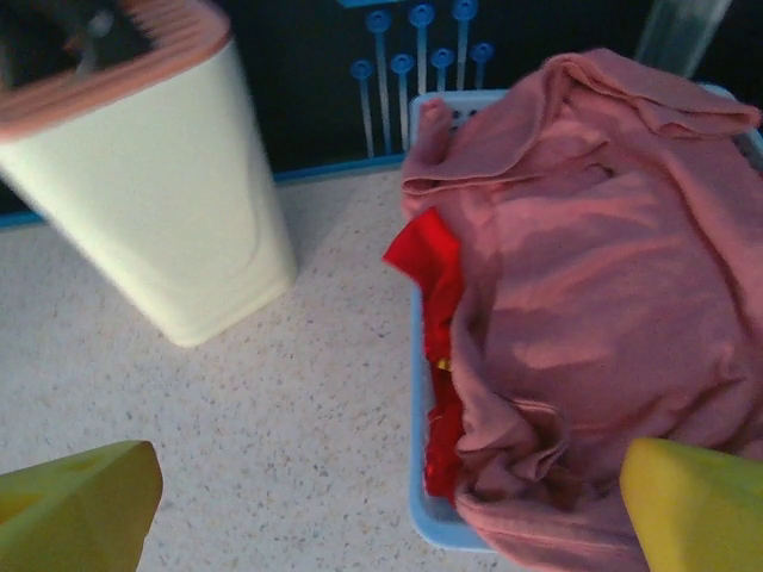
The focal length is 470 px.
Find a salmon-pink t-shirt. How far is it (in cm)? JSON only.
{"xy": [597, 309], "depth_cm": 24.2}
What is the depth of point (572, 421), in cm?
23.4
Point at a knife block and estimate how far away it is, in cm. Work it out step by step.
Position in the image: (155, 179)
Endpoints: (75, 245), (253, 109)
Size in pixels = √((253 − 75)² + (245 − 109)²) = 224 px
Physical size ≈ 12.5 cm
Distance from the camera = focal length × physical size ÷ size in pixels = 470 × 12.5 ÷ 224 = 26.2 cm
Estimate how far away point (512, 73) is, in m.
0.435
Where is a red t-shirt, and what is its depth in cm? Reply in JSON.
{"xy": [435, 268], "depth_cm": 27.7}
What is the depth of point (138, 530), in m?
0.087
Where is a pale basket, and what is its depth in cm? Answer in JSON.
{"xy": [421, 502], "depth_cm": 20.9}
